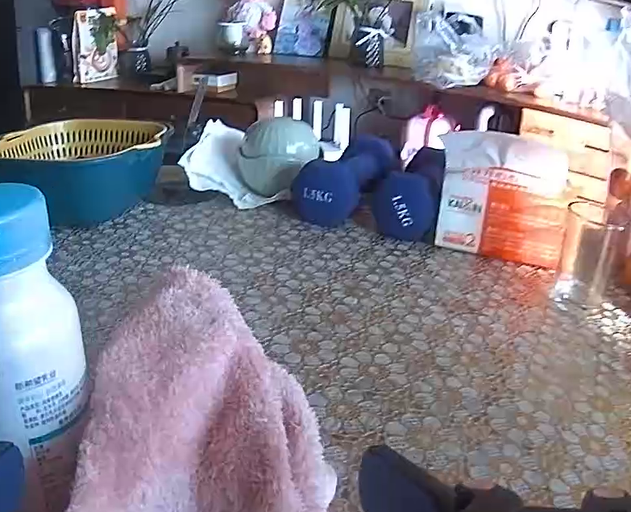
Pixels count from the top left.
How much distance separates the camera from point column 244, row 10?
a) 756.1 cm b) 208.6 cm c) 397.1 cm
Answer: b) 208.6 cm
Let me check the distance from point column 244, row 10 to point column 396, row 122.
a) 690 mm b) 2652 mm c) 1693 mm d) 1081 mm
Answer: a) 690 mm
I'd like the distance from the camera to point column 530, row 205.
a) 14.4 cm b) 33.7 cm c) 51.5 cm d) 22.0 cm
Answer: c) 51.5 cm
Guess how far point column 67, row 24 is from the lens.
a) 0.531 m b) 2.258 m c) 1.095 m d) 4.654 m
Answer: b) 2.258 m
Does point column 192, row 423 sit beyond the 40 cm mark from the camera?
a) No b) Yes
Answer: a) No
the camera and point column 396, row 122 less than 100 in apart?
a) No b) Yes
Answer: b) Yes
